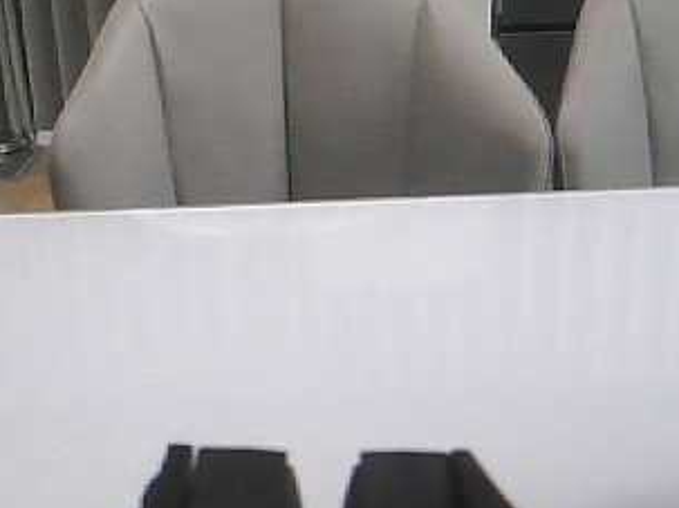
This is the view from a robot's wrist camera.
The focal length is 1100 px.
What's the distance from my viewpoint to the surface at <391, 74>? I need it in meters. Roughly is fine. 1.12 meters
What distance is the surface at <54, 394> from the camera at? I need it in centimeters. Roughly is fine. 58 centimeters
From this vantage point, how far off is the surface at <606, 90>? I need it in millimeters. 1106 millimeters
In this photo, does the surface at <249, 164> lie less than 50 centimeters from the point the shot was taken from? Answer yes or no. No
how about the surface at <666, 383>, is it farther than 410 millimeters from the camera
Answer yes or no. Yes
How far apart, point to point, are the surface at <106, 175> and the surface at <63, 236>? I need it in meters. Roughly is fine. 0.24 meters
